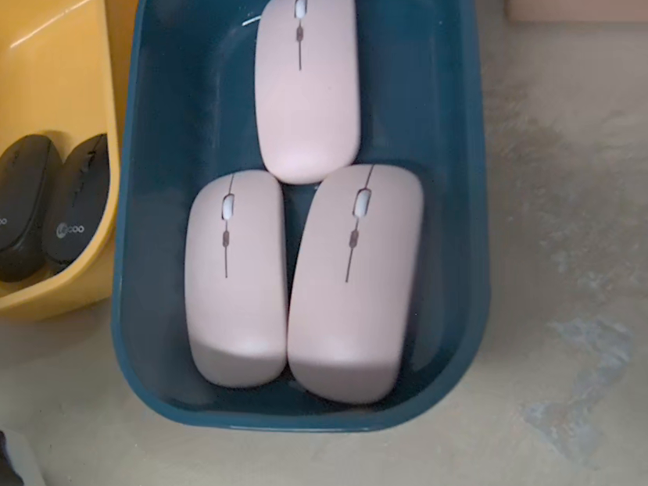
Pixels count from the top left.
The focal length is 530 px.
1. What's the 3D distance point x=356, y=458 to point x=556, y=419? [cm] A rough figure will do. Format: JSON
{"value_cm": 9}
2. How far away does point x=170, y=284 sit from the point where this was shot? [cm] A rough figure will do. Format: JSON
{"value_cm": 27}
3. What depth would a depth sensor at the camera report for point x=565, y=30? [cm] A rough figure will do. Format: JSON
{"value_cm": 29}
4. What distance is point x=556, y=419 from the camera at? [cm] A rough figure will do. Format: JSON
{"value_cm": 24}
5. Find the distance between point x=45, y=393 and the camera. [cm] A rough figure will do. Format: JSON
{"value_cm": 32}
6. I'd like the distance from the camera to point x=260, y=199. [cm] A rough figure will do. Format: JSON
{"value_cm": 28}
